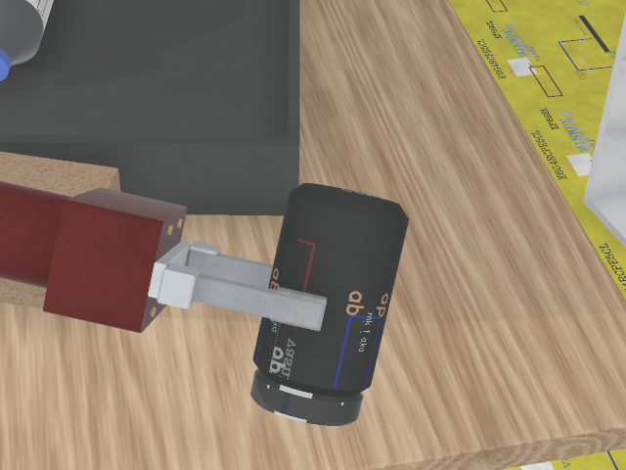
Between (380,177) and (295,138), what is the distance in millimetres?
115

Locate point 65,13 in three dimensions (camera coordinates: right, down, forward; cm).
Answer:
(-26.2, -23.4, 123.9)

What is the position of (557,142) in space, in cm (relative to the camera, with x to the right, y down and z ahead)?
(49.3, -18.7, 236.9)

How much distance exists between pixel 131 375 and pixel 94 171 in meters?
0.17

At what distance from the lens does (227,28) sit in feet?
4.01

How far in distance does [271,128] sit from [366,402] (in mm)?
337

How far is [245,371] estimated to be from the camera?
870mm

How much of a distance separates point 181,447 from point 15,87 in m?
0.47

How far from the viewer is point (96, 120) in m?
1.10

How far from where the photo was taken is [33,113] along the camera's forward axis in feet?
3.62

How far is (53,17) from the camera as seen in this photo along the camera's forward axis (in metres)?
1.23

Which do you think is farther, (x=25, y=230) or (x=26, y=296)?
(x=26, y=296)

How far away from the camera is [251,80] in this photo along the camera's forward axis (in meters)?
1.15

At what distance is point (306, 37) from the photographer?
1.22 m

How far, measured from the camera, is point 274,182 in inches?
38.60

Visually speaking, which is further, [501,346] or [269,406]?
[501,346]

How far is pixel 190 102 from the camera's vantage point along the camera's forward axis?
112.2 cm

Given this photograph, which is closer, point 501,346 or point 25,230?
point 25,230

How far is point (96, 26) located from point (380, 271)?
2.404ft

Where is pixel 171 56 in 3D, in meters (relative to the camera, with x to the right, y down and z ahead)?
(-0.142, -0.180, 1.181)

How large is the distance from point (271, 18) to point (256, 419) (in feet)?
1.78
